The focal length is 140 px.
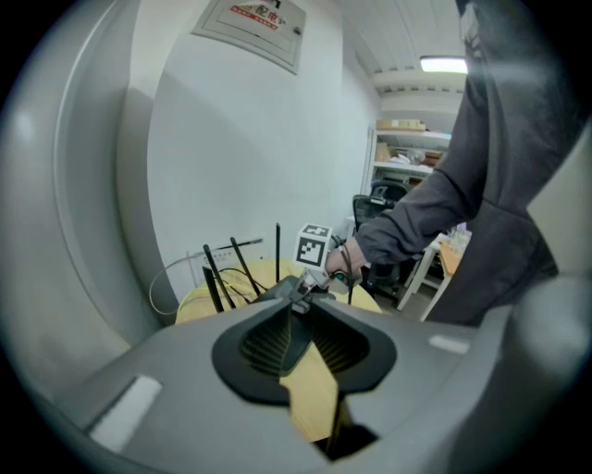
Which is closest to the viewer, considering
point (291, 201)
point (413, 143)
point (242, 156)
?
point (242, 156)

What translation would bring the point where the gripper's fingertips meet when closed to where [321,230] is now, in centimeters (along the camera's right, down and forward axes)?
(4.4, -6.7, 17.6)

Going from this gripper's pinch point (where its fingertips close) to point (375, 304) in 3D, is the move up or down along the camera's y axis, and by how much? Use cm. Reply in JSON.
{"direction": "down", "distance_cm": 16.1}

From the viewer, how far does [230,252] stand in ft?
1.709

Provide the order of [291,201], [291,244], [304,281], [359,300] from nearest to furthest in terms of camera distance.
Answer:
1. [304,281]
2. [359,300]
3. [291,201]
4. [291,244]

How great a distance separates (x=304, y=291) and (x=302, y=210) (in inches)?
21.64

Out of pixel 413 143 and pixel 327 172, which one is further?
pixel 413 143

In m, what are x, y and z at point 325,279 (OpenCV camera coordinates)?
(0.057, 0.083, 0.264)

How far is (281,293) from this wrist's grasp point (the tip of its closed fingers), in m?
0.280

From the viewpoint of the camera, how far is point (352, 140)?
1042 mm

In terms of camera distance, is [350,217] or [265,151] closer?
[265,151]

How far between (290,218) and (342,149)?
74.8cm

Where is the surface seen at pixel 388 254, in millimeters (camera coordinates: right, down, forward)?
(172, 33, 234)

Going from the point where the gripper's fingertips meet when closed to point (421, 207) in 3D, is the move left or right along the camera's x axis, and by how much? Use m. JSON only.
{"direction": "right", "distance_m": 0.212}

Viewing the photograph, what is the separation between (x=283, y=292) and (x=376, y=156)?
5.783 feet

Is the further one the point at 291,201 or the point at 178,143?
the point at 291,201

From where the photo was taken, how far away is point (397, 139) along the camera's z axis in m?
1.218

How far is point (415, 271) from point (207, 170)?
174.7 cm

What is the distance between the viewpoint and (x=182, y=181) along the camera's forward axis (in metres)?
0.347

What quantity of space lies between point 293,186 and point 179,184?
1.612ft

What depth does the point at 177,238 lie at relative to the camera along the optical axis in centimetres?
38.1

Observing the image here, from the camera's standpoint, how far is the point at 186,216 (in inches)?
15.21

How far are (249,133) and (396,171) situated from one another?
1.823 metres

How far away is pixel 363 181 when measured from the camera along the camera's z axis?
5.046 ft

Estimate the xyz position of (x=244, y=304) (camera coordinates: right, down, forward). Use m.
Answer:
(-0.147, 0.193, 0.363)

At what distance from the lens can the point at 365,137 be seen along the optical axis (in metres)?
1.245

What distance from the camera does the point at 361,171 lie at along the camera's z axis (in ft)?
4.584
